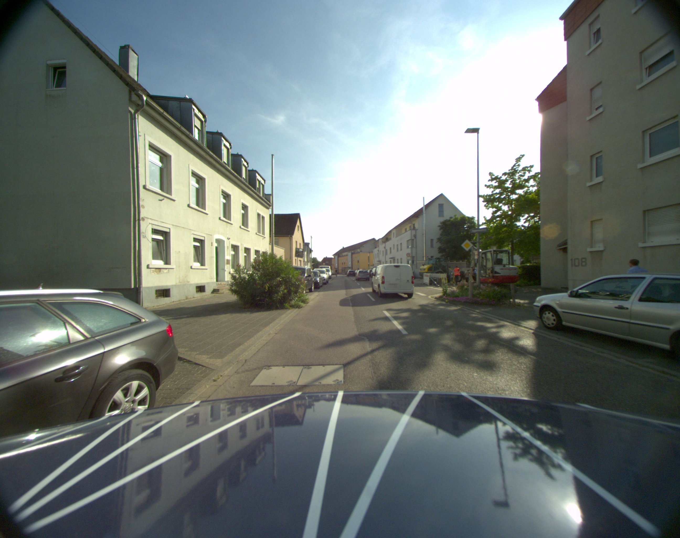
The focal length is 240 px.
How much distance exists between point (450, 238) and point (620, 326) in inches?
1302

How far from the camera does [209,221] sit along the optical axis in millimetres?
13301

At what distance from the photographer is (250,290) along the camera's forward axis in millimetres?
9144

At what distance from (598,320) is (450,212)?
124ft

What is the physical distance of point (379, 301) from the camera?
13.0 meters

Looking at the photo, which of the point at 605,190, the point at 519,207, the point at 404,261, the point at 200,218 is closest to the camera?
the point at 605,190

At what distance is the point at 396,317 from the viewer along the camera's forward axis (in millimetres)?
8579

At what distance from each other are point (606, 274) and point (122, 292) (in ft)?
59.7

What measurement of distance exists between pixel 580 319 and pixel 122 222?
13384 mm

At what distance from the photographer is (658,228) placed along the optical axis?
26.0 ft

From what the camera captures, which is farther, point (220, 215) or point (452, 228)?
point (452, 228)

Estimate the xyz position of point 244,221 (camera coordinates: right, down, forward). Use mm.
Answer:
(-7428, -3827, 18415)

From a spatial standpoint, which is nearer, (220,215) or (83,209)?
(83,209)

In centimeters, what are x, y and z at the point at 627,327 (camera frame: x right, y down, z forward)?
(499, 98, 417)

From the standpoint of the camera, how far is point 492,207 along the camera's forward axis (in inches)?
781

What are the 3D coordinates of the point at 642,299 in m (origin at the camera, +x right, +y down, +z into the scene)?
(5.14, 0.48, 4.08)

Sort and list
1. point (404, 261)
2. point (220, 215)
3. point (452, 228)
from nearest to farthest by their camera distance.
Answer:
point (220, 215) < point (452, 228) < point (404, 261)

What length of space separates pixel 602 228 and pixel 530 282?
12.3 m

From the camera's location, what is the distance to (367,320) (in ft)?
26.9

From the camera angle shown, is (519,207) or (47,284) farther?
(519,207)

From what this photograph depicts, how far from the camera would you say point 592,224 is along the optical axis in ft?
32.6

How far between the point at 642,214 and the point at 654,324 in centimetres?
756

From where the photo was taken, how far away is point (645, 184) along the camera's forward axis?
26.8 ft
